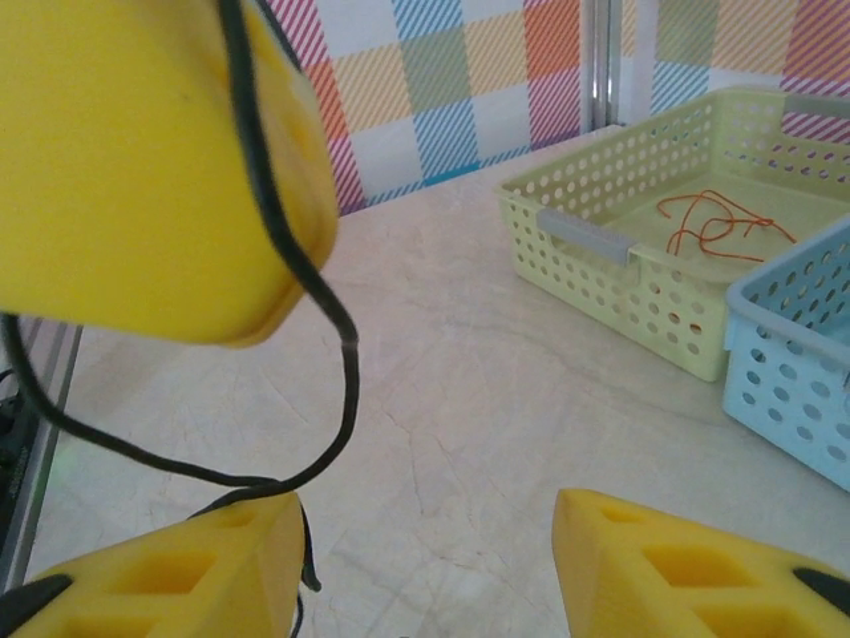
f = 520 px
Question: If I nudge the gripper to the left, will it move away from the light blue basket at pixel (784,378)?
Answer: yes

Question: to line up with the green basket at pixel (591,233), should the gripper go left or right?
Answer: right

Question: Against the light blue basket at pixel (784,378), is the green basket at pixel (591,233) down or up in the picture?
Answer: up

